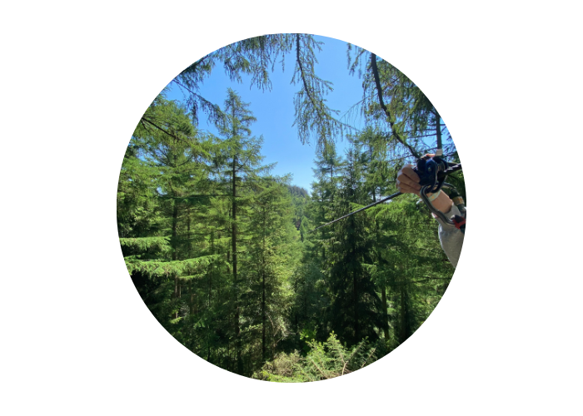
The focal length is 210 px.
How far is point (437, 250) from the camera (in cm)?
233.1
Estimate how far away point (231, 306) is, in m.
2.216
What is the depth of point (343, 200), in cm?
210.1
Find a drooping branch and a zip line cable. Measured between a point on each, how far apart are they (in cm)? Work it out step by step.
Drooping branch: pixel (386, 109), depth ≈ 209.0 cm
Zip line cable: pixel (390, 196), depth ≈ 195.2 cm
Gap across the image ≈ 87.7 cm
Depth gap = 209.0 - 195.2 = 13.8 cm
Total distance = sqrt(gap across the image^2 + depth gap^2) = sqrt(87.7^2 + 13.8^2) = 88.8 cm
